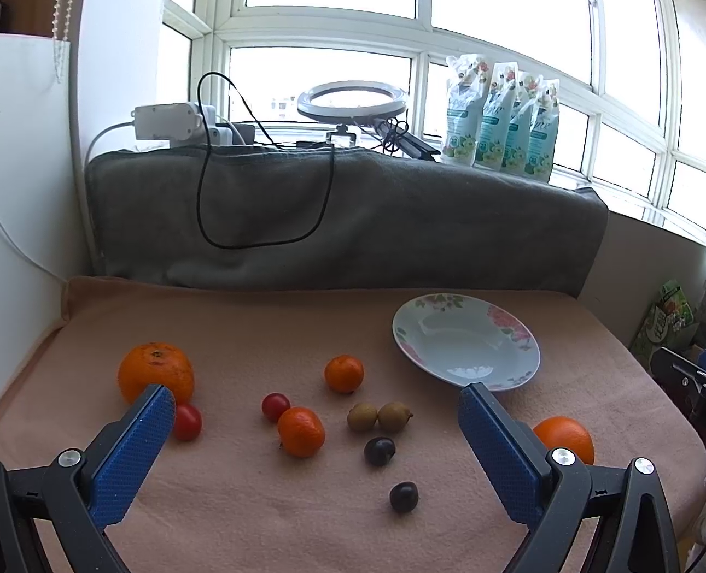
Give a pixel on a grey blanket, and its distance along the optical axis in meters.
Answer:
[345, 220], 0.403 meters

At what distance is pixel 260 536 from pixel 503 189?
47.6cm

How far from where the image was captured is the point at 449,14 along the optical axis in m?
0.90

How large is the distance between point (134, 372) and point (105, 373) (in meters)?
0.09

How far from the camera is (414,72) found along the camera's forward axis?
3.283 ft

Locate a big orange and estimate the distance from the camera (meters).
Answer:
[564, 435], 0.210 meters

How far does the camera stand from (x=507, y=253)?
1.554ft

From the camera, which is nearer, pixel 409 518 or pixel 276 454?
pixel 409 518

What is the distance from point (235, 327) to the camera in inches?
14.88

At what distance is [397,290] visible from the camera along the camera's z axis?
0.47 meters

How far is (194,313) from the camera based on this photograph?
0.39m

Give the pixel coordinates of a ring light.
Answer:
(350, 99)

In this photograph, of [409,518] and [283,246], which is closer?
[409,518]

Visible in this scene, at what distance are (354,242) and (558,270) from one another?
1.211 ft

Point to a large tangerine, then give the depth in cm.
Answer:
[155,371], 24.0 cm

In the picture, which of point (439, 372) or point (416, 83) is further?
point (416, 83)

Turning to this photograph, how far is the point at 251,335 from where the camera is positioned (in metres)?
0.37

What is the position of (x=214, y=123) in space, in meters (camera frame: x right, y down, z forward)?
(-0.180, -0.221, 0.384)

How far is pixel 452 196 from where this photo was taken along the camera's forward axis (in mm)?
413

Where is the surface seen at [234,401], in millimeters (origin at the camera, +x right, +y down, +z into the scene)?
(-108, 107, 285)

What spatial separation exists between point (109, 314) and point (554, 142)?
2.741 ft

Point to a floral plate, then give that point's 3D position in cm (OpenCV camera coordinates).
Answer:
(466, 342), at (14.0, 6.8, 39.2)
